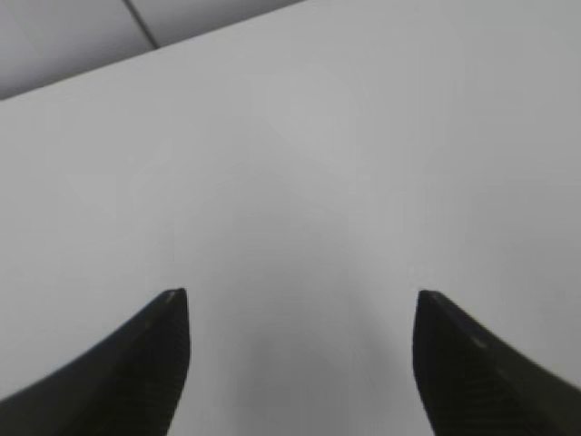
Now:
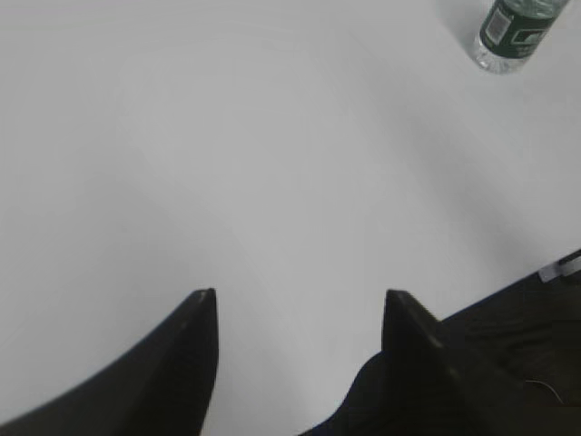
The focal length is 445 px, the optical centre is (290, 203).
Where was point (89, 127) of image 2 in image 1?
[71, 338]
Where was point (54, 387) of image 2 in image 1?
out of view
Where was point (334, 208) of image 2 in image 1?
out of view
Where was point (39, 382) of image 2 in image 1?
out of view
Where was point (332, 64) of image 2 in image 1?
[459, 253]
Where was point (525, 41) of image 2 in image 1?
out of view
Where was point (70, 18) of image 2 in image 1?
[83, 141]
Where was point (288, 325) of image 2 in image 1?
out of view
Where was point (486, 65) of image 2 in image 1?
out of view
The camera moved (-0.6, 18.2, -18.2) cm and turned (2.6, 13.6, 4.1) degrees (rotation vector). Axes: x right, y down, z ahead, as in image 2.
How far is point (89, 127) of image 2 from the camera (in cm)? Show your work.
Same point in image 1: (71, 338)
Lens distortion: small
Corrected for the turn = (71, 338) rotated by (-2.6, -13.6, -4.1) degrees = (-73, 408)
Parallax in y = 408 − 127 = 281 px
Pixels from centre = 408 − 203 = 205 px
Depth = (focal length × move down − pixels from centre × move ahead) ÷ parallax = (445 × 18.2 − 205 × (-18.2)) ÷ 281 = (8099 − (-3731)) ÷ 281 = 11830 ÷ 281 = 42.1 cm
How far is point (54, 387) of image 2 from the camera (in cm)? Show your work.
Same point in image 1: out of view, so can't triangulate
Estimated depth ≈ 32.5 cm
